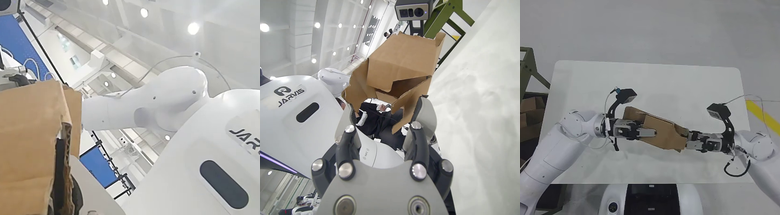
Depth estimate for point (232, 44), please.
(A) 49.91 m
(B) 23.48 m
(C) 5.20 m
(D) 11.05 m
(C) 5.20 m
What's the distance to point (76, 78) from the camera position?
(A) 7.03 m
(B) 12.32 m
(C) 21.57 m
(A) 7.03 m
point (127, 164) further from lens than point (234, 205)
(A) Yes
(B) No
(A) Yes
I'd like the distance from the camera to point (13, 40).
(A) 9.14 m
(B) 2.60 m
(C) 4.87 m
(B) 2.60 m
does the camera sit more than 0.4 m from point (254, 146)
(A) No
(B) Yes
(A) No
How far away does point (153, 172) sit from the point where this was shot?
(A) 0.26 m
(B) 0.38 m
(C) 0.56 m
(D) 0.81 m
(B) 0.38 m
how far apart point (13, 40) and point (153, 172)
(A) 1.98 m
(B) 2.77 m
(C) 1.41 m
(B) 2.77 m
